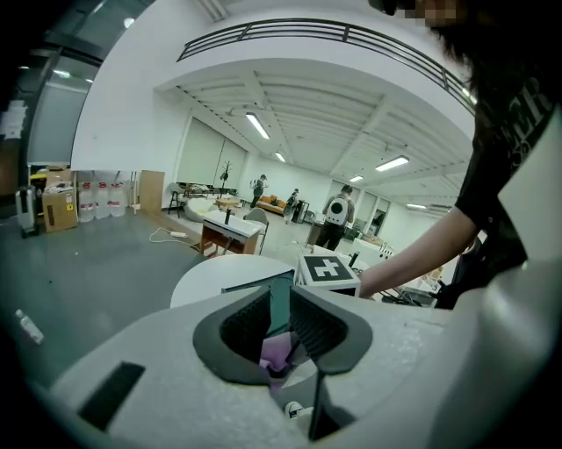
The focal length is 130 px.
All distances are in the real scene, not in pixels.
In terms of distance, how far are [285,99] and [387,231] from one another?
5405 mm

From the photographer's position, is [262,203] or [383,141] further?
[262,203]

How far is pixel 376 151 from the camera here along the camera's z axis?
256.4 centimetres

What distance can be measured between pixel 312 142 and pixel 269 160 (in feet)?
6.543

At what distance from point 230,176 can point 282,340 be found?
218.46 inches

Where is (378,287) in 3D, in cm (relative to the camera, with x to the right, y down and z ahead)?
(14.3, 9.7, 15.7)

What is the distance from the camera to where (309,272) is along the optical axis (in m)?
0.153

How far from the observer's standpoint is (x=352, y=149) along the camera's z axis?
272.5 cm

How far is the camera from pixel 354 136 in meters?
2.382

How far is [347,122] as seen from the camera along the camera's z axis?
200.6cm

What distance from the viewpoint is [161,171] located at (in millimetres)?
2338

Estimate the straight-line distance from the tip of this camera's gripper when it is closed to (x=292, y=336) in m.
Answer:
0.167

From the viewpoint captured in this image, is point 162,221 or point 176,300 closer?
point 176,300

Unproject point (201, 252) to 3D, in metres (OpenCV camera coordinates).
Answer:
(-0.991, 0.386, 1.489)

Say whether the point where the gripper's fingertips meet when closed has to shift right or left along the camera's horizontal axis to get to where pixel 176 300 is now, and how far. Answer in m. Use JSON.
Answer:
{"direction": "left", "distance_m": 0.278}

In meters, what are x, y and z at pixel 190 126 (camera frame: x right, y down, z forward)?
(-2.381, -2.513, 2.662)

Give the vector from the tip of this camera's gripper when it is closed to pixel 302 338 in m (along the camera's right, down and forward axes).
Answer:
(0.008, 0.034, -0.030)

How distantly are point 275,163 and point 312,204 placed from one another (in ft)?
7.045

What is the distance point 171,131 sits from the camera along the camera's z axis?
217.5 cm

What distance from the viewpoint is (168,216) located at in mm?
2423

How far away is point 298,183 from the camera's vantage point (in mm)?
4917

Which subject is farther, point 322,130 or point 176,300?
point 322,130

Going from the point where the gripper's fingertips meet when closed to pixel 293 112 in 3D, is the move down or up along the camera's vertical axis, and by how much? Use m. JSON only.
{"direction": "up", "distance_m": 2.251}

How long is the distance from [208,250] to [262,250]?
106.1 cm

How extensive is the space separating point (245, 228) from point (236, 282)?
1033mm

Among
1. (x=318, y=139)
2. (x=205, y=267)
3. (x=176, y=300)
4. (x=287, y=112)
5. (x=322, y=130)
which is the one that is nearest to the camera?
(x=176, y=300)

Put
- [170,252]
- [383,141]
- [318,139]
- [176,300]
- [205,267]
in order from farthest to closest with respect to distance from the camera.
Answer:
1. [318,139]
2. [383,141]
3. [170,252]
4. [205,267]
5. [176,300]
